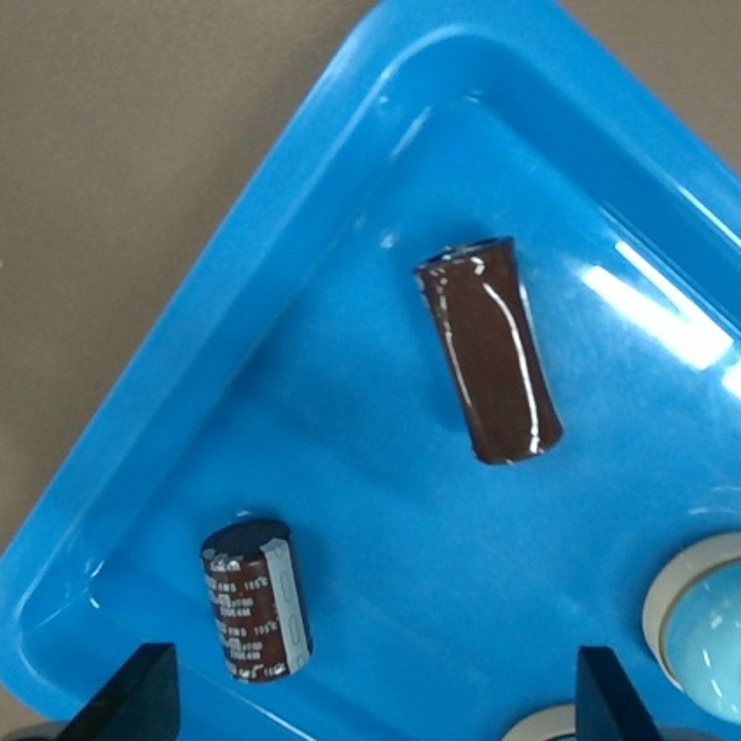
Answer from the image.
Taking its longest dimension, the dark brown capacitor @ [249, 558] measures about 51 millimetres.
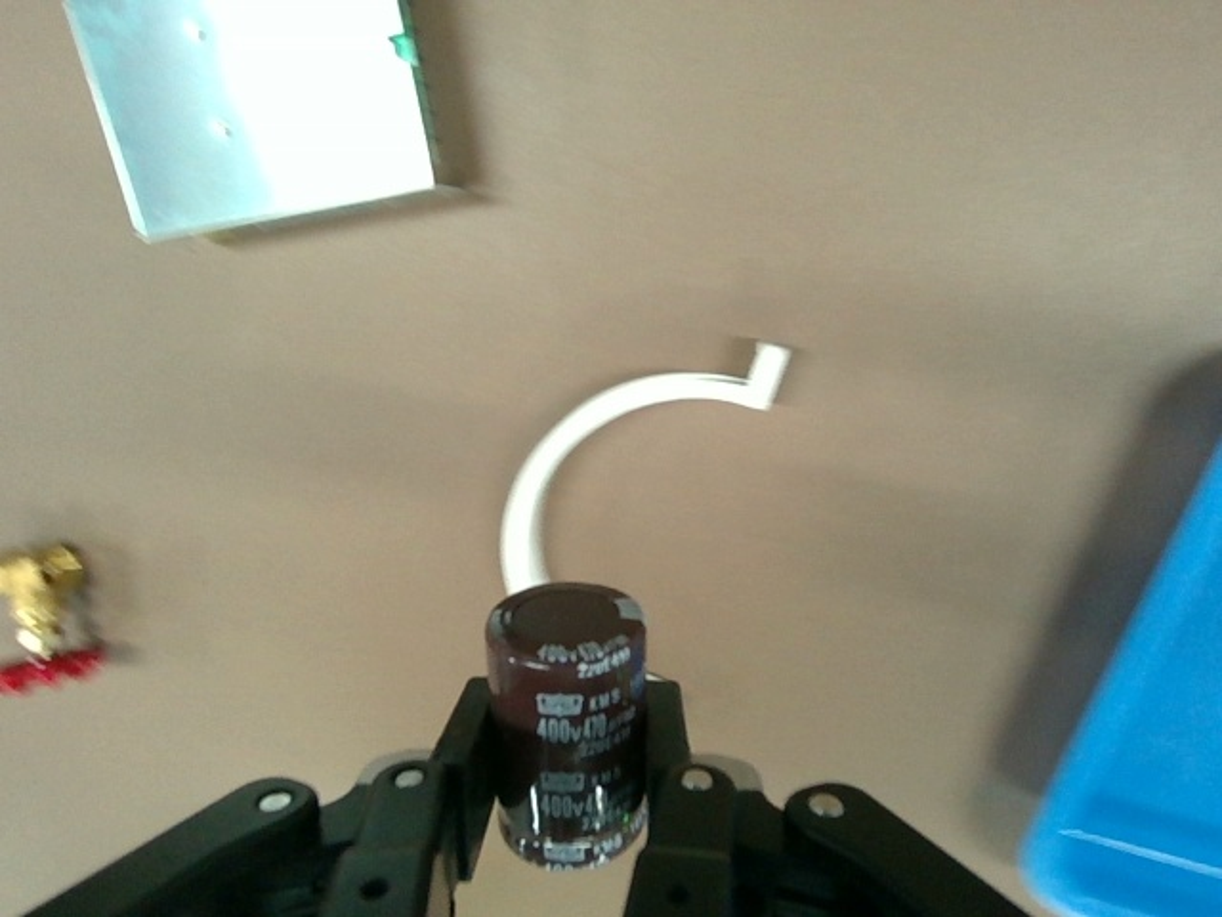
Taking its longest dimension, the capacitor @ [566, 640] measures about 52 millimetres.
